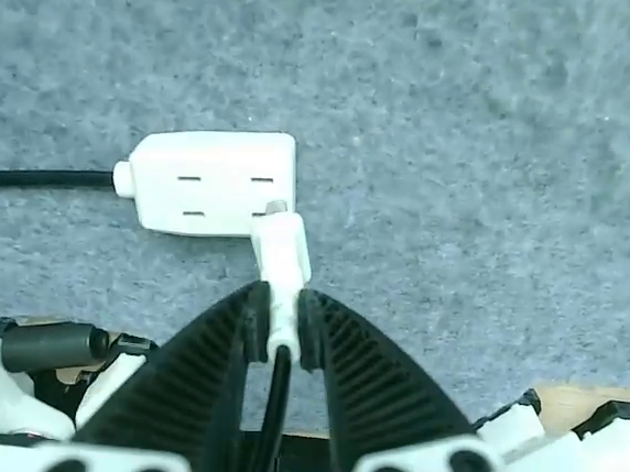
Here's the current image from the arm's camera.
Q1. How long is the white outlet block at (209, 180), as best you can tell? Report lengths in cm.
A1. 5.6

Q2. What is the direct line distance between the white outlet block at (209, 180) and the white two-prong plug at (281, 250)? Report lengths in cm.
A2. 3.1

Q3. Can the hand, opened 8 centimeters, get around the white outlet block at (209, 180)? Answer yes or no.
A3. yes

